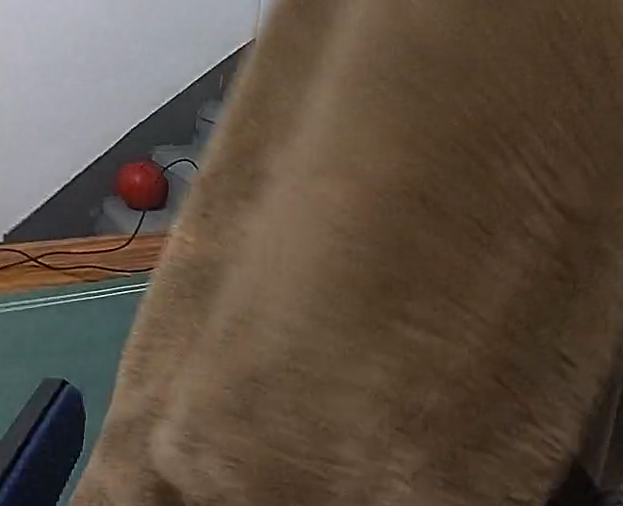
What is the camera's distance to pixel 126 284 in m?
0.742

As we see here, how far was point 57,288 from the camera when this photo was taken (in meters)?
0.702

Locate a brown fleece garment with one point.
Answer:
(471, 155)

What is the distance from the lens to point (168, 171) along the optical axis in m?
2.233

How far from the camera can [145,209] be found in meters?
2.195

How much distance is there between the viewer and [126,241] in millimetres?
888

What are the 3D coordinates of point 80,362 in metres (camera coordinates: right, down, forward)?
(-0.235, 0.114, 0.555)

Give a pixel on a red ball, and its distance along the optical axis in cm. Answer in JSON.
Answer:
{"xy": [141, 184], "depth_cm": 215.3}

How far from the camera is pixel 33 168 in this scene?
6.636 ft

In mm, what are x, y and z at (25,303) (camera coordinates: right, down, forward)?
(-349, 65, 650)

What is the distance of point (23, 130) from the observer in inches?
76.76

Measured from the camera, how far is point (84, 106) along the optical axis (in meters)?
2.078
